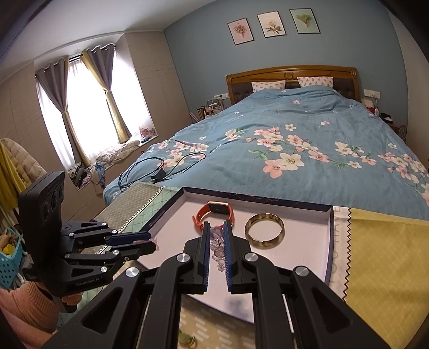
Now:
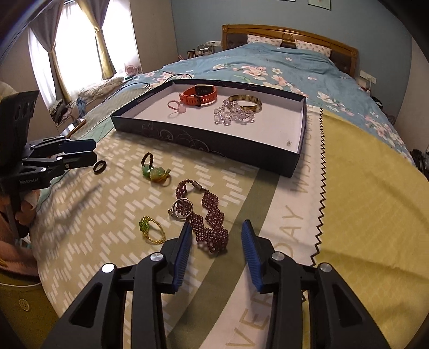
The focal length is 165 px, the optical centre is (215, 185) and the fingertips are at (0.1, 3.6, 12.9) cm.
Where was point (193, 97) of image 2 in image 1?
[208, 226]
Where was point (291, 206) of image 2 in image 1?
out of view
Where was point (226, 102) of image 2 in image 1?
[246, 232]
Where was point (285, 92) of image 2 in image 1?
[308, 204]
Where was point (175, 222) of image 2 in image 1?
out of view
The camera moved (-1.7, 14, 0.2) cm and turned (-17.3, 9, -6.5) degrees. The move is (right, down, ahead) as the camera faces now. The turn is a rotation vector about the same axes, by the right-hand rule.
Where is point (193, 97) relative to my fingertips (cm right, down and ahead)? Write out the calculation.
In image 1: (208, 226)
Lens distortion: too large to triangulate
Depth by eye ~ 25.8 cm
Right of the camera ~ -3.9 cm
Down from the camera ~ -15.5 cm
Offset = (right, down, depth) - fingertips = (-3.9, -15.5, 25.8) - (0.1, 3.6, 12.9) = (-4.0, -19.1, 12.9) cm
Between the fingers? no
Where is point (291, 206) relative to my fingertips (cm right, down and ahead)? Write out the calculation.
In image 1: out of view, so can't triangulate
Depth by eye ~ 13.6 cm
Right of the camera ~ 6.8 cm
Down from the camera ~ 1.9 cm
Offset = (right, down, depth) - fingertips = (6.8, 1.9, 13.6) - (0.1, 3.6, 12.9) = (6.7, -1.7, 0.7) cm
Between the fingers? no
